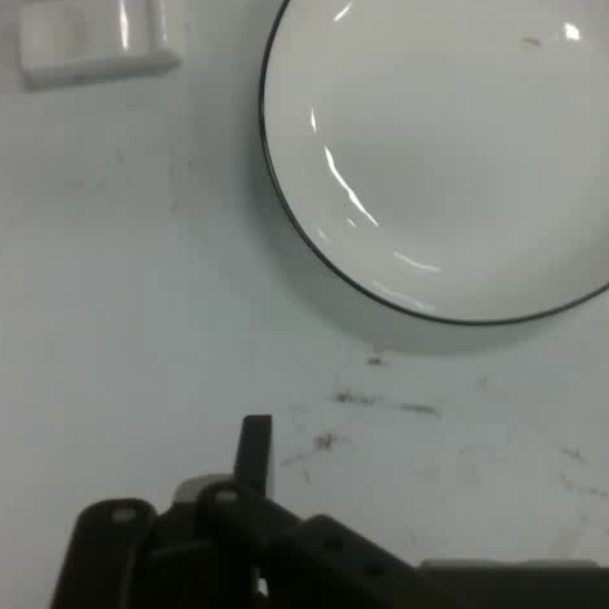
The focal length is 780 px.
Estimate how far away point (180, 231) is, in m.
0.36
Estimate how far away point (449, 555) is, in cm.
34.7
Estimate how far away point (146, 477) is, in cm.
36.3
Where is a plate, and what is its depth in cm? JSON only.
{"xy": [484, 152], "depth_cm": 33.6}
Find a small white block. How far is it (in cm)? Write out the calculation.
Pixel: (115, 32)
Edges: (21, 46), (170, 26)
Size in pixels = √((170 - 21)² + (46 - 26)²) = 150 px
Actual size ≈ 6.9 cm
Distance = focal length × actual size / size in pixels = 780 × 6.9 / 150 = 35.9 cm
